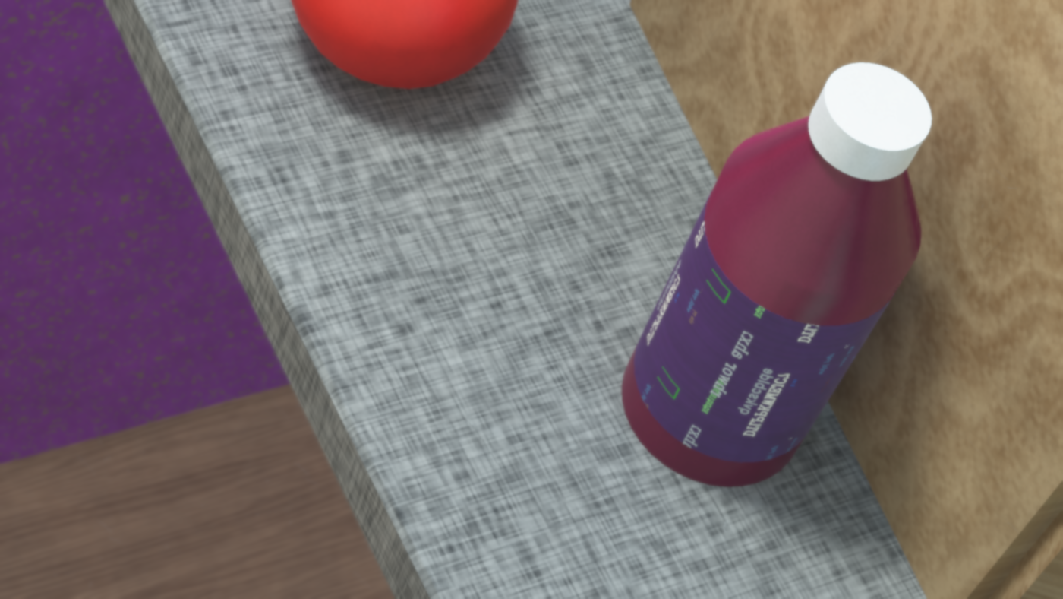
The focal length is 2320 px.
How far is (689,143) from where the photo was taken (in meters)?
0.80

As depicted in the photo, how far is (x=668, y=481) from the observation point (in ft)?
2.35

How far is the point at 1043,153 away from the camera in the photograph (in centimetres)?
62.2

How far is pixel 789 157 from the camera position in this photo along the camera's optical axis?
0.63 meters

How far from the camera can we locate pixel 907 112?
0.62 metres

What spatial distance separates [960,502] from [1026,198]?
4.08 inches

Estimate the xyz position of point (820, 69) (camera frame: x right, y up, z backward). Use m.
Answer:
(0.089, 0.071, -0.719)

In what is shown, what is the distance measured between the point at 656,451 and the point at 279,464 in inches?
42.84

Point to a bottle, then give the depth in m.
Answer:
(780, 283), 0.638 m

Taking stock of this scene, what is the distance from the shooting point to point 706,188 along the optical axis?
789 millimetres

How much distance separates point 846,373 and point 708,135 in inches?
4.16

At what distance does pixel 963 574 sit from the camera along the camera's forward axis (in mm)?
692

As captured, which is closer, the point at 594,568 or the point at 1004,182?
the point at 1004,182

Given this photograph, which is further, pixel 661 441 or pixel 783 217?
pixel 661 441

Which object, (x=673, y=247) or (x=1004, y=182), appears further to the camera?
(x=673, y=247)

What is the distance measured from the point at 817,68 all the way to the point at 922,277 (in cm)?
7.9

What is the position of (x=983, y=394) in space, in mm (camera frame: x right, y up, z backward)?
(130, -27, -667)

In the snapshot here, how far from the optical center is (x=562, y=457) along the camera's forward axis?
711mm
